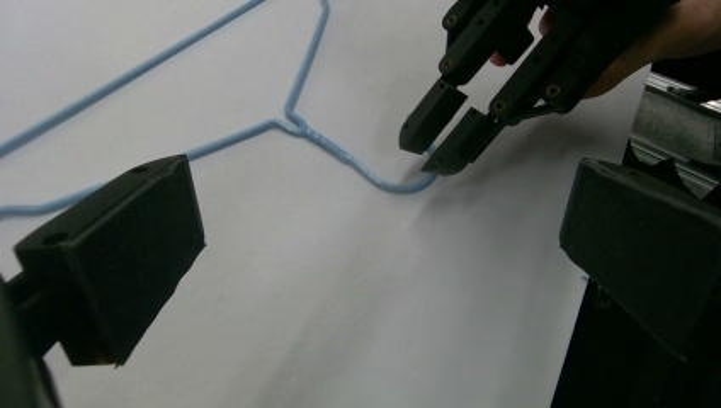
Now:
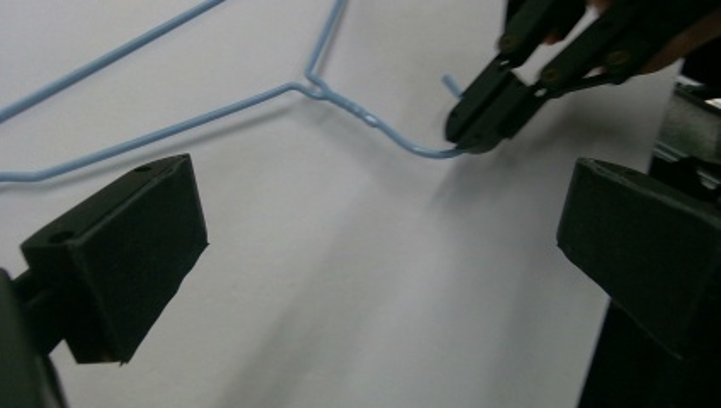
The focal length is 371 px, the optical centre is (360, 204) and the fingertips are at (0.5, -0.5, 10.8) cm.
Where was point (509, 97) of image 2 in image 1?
[466, 125]
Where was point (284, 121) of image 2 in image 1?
[267, 158]
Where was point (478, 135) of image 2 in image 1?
[440, 158]
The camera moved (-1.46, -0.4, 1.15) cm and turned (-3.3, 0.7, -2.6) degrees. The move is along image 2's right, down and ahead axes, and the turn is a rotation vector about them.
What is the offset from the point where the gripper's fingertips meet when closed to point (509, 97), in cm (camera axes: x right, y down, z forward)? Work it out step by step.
Match in image 1: (466, 125)
Lens distortion: small
With the camera's turn undone = (466, 125) rotated by (3.3, -0.7, 2.6) degrees = (467, 108)
Shift in x = 467 − 509 = -42 px
Pixels from centre = 467 − 360 = 107 px
Depth = (focal length × move right − pixels from centre × move ahead) ÷ shift = (371 × (-1.46) − 107 × 1.15) ÷ (-42) = (-541.66 − 123.05) ÷ (-42) = -664.71 ÷ (-42) = 15.8 cm
Right of the camera = (x − centre x) × depth ÷ focal length = (509 − 360) × 15.8 ÷ 371 = 6.3 cm
Down from the camera = (y − centre y) × depth ÷ focal length = (97 − 204) × 15.8 ÷ 371 = -4.6 cm
From the fingertips = (right, down, depth) − fingertips = (6.3, -4.6, 15.8) − (0.5, -0.5, 10.8) = (5.8, -4.1, 5.0) cm
Between the fingers? no
